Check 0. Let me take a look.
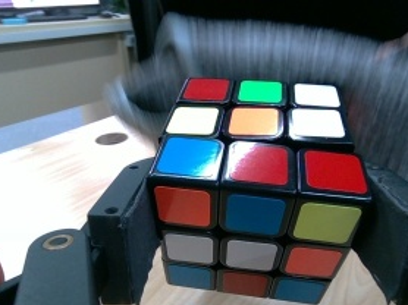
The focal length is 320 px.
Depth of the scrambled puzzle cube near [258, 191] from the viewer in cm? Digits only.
8.4
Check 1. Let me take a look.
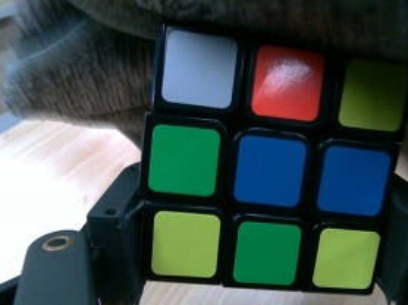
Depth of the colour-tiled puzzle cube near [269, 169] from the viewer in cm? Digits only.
7.7
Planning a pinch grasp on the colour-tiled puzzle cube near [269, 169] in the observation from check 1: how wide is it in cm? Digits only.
6.0
